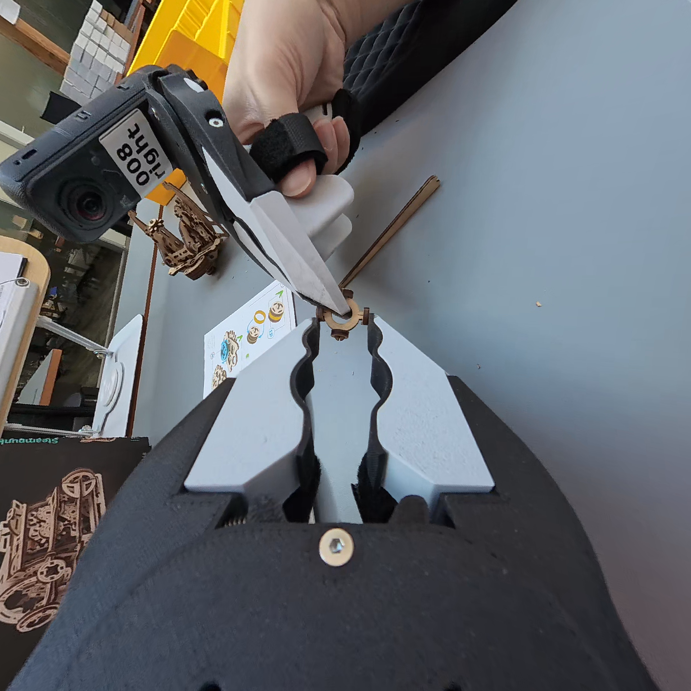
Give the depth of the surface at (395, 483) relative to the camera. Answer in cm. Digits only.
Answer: 7.1
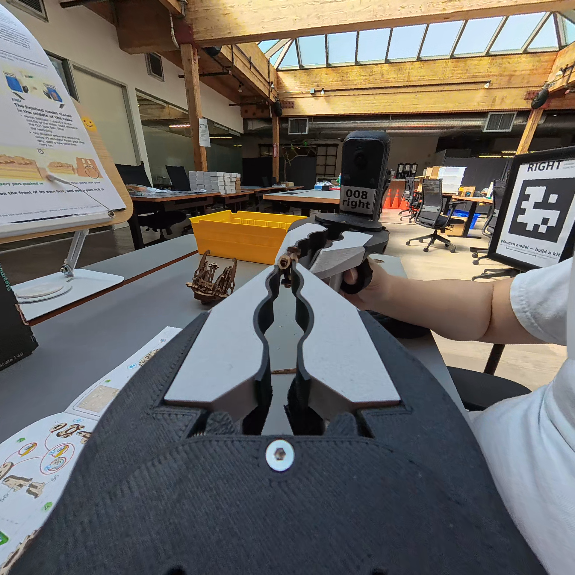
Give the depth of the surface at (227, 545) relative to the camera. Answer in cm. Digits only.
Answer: 4.0
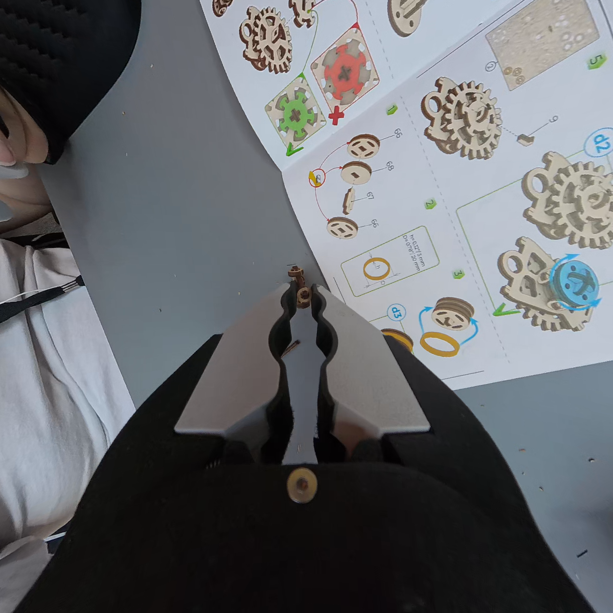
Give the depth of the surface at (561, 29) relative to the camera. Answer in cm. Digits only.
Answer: 9.7
